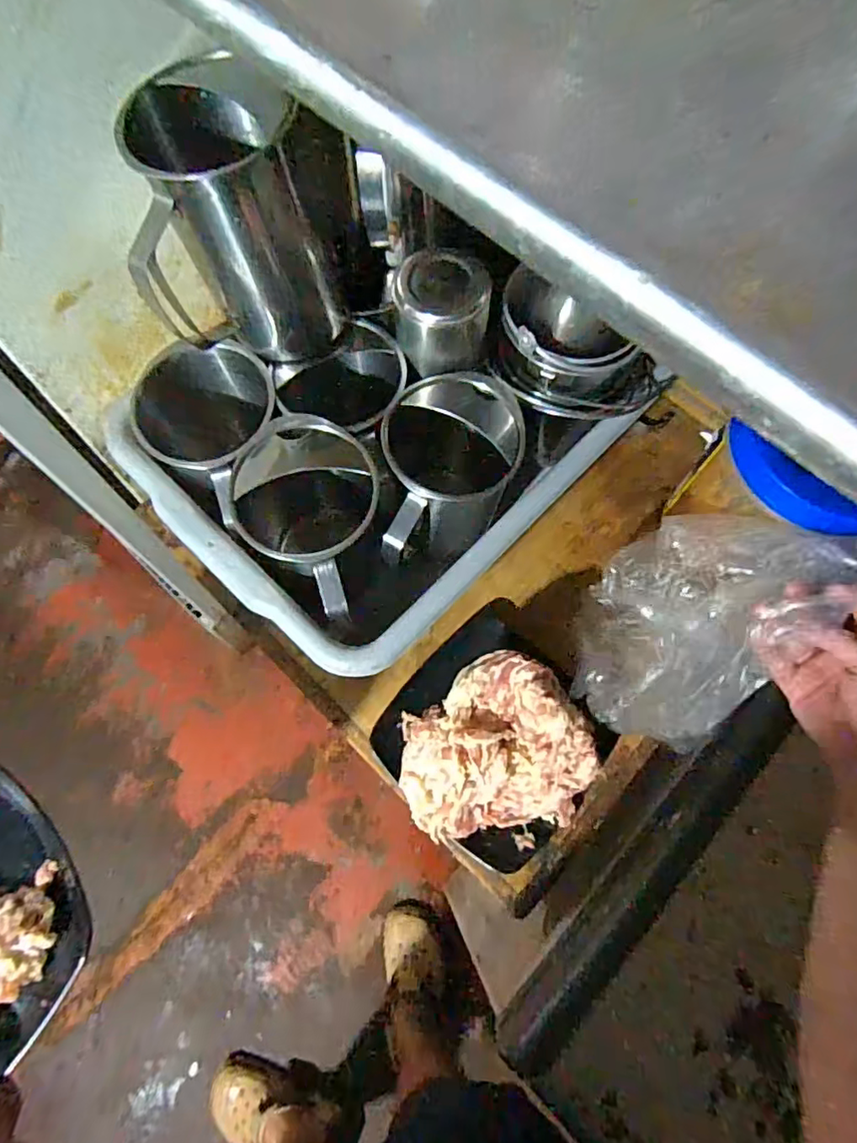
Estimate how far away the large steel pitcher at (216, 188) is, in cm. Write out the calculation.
Edges: (198, 55), (274, 363)
True size ≈ 25.2 cm
Size in the image = √((274 - 198)² + (363 - 55)²) = 317 px
Focal length ≈ 580 px
Depth = focal length · true size / size in the image = 580 · 25.2 / 317 = 46.1 cm
